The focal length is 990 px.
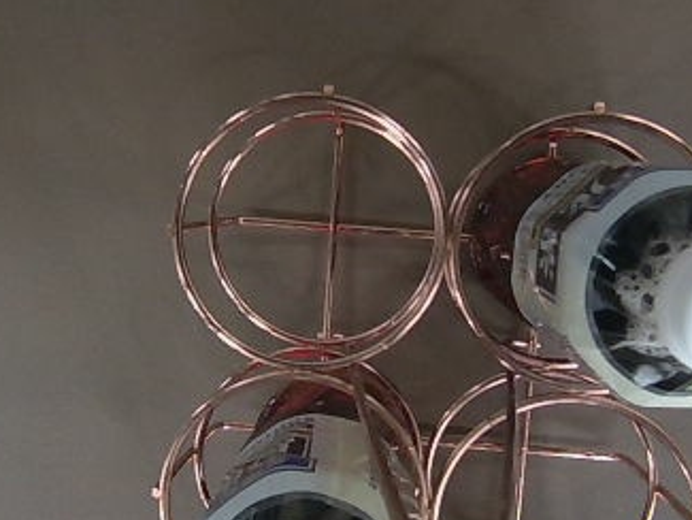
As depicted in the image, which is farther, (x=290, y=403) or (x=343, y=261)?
(x=343, y=261)

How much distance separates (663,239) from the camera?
23.6cm

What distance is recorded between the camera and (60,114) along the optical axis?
0.44 metres

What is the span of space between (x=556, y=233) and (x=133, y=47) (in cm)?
22.9

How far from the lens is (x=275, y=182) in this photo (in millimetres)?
431

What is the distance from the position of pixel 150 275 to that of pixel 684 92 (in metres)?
0.24

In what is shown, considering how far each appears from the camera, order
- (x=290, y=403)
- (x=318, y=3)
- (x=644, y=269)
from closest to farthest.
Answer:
1. (x=644, y=269)
2. (x=290, y=403)
3. (x=318, y=3)

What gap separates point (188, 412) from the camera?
44.4 cm

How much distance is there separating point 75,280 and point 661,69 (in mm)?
267

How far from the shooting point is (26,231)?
0.44m

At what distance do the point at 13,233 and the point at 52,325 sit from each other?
1.74 inches

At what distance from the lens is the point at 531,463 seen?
0.43 metres

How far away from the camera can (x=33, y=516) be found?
45.6 centimetres

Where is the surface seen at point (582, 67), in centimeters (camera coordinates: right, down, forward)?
(9.8, -7.9, 41.4)

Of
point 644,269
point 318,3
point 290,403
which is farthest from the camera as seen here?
point 318,3

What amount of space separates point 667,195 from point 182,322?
0.25m

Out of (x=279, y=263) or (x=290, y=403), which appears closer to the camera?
(x=290, y=403)

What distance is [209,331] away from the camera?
43.9cm

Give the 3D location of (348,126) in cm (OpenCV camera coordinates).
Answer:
(0.1, -5.7, 42.6)

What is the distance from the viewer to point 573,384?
42.0 centimetres

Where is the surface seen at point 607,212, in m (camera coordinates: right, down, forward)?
(0.067, -0.012, 0.253)

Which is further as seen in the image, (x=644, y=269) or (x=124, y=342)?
(x=124, y=342)

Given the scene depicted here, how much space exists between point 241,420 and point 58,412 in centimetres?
8.5
